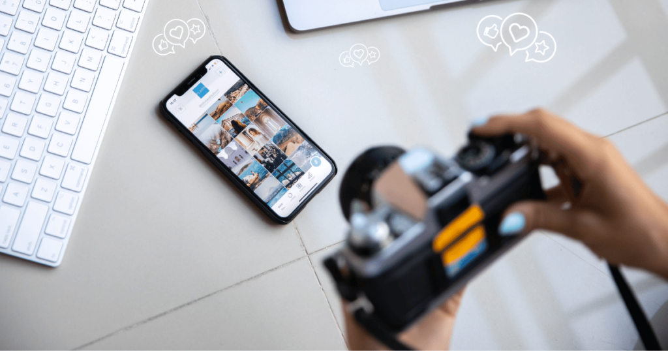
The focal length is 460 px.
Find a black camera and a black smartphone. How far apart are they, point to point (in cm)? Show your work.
Black camera: pixel (426, 224), depth ≈ 23.5 cm
Black smartphone: pixel (249, 139), depth ≈ 37.5 cm
Difference in the image plane ≈ 12.9 cm
Depth difference = 37.5 − 23.5 = 14.0 cm
Total distance = √(difference in the image plane² + depth difference²) = √(12.9² + 14.0²) = 19.0 cm
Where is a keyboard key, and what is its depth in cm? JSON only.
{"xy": [96, 110], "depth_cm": 35.9}
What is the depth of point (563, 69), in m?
0.430
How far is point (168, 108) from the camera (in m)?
0.368
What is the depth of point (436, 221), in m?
0.237
